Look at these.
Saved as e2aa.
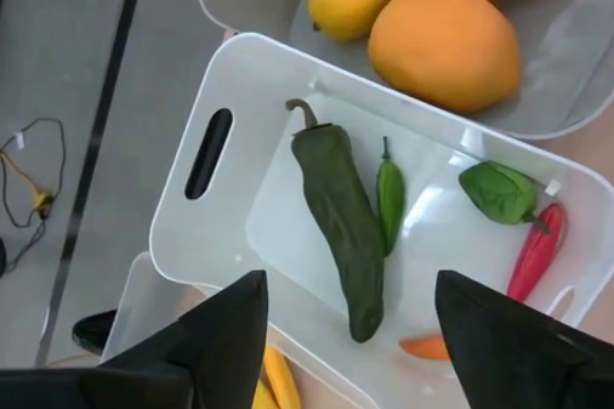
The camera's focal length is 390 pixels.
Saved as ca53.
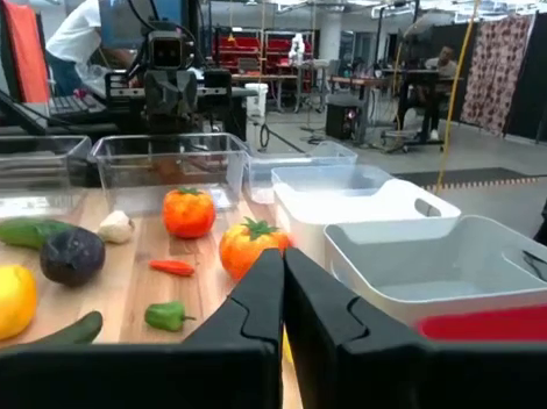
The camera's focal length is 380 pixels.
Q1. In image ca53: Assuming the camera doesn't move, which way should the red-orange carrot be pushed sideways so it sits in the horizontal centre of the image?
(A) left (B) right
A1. B

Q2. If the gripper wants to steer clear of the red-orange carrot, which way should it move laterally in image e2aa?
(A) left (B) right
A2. A

